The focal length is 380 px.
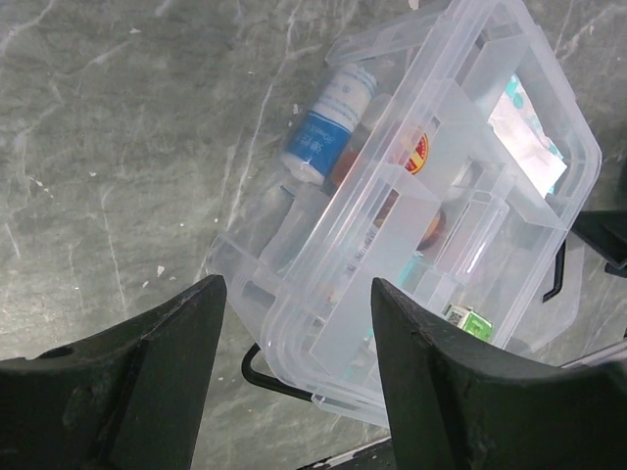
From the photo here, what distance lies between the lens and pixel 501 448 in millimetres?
57

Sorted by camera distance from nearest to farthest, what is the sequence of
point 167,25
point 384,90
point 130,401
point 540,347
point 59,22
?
point 130,401 < point 59,22 < point 167,25 < point 384,90 < point 540,347

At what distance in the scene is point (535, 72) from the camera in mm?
211

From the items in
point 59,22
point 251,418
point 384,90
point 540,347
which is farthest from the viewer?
point 540,347

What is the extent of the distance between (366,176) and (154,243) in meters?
0.15

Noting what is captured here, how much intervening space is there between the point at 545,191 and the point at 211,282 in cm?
21.5

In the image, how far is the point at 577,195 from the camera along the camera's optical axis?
0.853 ft

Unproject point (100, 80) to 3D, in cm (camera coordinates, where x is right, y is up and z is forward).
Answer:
(-11.8, 8.7, 21.1)

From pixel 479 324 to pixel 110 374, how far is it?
9.00 inches

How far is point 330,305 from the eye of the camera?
181 mm

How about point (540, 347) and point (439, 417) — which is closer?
point (439, 417)

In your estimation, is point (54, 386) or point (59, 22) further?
point (59, 22)

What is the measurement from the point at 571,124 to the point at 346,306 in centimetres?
19.1

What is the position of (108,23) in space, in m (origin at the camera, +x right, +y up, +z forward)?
(-0.111, 0.117, 0.207)

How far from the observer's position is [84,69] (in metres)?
0.21

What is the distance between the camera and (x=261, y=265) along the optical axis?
0.29 metres

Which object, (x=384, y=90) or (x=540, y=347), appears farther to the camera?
(x=540, y=347)

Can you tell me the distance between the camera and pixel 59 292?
0.23 metres

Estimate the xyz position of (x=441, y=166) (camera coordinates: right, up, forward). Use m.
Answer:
(0.063, 0.034, 0.187)

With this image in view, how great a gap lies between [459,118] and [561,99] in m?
0.10

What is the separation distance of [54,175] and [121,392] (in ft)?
0.61

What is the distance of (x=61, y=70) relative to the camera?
0.20 m

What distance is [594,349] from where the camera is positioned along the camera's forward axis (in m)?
0.64
